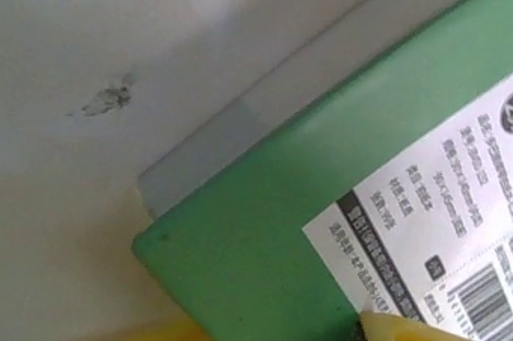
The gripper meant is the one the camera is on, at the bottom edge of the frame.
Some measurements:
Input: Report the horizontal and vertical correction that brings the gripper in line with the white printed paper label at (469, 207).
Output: 2.3 cm right and 2.4 cm up, roughly.
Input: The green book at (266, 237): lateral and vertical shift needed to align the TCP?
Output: Move 0.5 cm left and 2.7 cm up to align with the green book at (266, 237).
